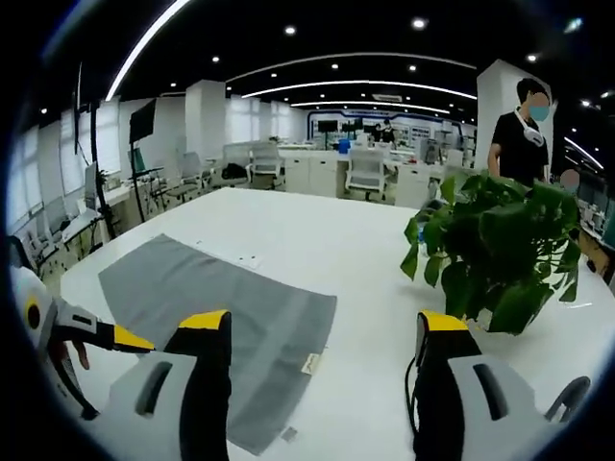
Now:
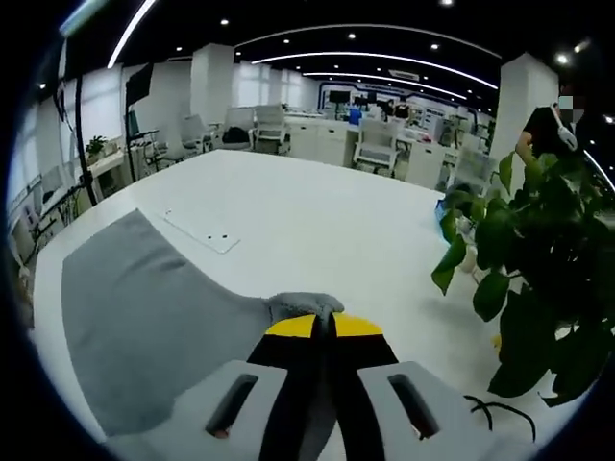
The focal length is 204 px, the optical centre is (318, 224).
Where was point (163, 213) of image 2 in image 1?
[194, 242]
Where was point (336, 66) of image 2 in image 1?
[322, 95]
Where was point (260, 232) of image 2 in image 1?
[279, 253]
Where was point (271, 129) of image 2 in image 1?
[266, 163]
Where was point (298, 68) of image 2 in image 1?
[286, 100]
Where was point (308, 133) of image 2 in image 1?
[302, 165]
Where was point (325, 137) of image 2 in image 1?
[317, 169]
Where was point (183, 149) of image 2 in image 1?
[183, 184]
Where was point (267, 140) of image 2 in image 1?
[263, 174]
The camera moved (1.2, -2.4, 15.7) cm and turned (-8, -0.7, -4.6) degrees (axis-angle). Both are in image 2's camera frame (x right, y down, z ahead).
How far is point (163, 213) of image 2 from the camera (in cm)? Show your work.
In image 1: (194, 242)
Lens distortion: too large to triangulate
Depth: about 43.4 cm
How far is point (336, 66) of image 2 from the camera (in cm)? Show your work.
In image 1: (322, 95)
Lens distortion: too large to triangulate
Depth: about 521.4 cm
